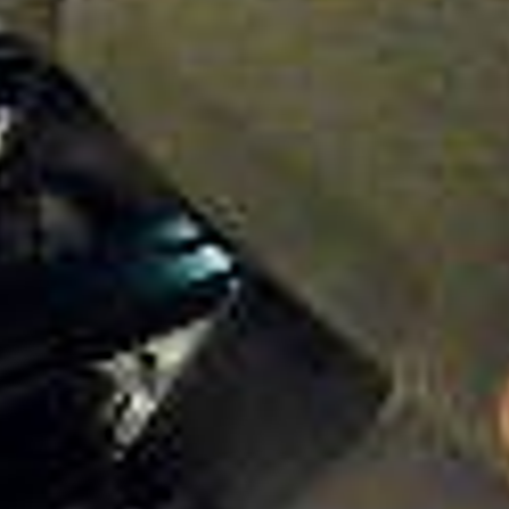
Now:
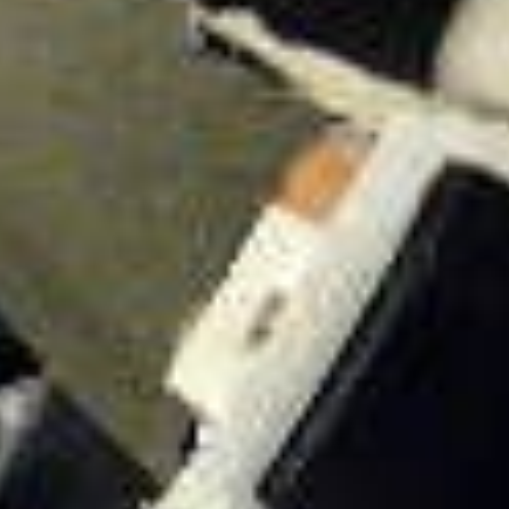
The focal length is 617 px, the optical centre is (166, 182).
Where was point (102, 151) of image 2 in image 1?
[387, 88]
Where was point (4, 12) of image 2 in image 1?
out of view
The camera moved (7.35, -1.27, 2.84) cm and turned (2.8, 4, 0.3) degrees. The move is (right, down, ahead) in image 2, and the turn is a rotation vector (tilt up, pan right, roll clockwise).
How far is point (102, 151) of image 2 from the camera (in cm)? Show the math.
Same point in image 1: (387, 88)
Lens distortion: too large to triangulate
Estimated depth ≈ 16.5 cm
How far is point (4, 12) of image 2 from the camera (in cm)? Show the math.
Same point in image 1: out of view, so can't triangulate
Estimated depth ≈ 18.9 cm
